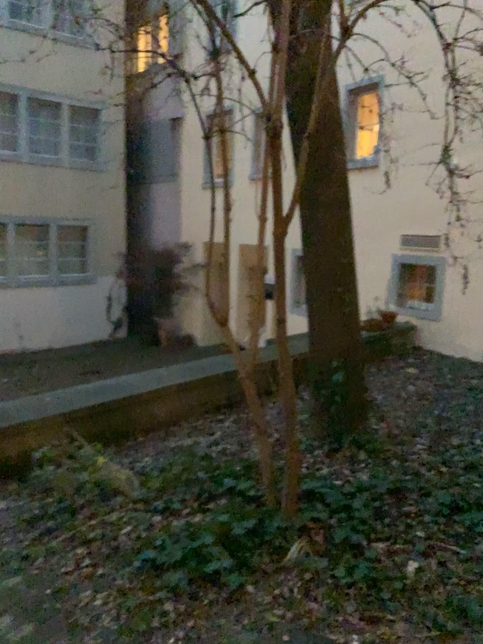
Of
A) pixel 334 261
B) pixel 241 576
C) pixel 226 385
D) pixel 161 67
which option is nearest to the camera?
pixel 241 576

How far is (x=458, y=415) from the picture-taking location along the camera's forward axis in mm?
3930

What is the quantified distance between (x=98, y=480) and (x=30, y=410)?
2.96 feet

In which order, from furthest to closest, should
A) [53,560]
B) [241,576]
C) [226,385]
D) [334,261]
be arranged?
[226,385]
[334,261]
[53,560]
[241,576]

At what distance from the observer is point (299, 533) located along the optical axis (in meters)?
2.50

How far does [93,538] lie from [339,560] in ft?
3.96

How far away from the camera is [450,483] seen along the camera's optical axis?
2.99 metres

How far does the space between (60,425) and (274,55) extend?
2870 millimetres

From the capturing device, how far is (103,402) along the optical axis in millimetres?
4055

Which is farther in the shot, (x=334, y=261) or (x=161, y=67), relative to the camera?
(x=334, y=261)

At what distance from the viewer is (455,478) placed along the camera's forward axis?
3.04 meters

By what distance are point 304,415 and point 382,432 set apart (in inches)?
21.3

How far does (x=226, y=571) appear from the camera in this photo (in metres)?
2.31

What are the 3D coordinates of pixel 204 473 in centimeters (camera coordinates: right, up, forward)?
(-22, -95, 322)

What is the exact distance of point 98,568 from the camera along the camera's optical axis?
2.42m

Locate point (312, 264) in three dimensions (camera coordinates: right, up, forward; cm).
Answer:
(46, 33, 347)

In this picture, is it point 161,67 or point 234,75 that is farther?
point 161,67

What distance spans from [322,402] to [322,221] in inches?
46.5

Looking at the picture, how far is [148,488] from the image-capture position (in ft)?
10.1

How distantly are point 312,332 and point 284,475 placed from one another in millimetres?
1155

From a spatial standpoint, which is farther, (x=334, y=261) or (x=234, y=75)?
(x=334, y=261)

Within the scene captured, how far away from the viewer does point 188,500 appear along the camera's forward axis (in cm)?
288

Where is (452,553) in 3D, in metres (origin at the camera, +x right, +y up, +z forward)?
(0.97, -1.09, 2.47)
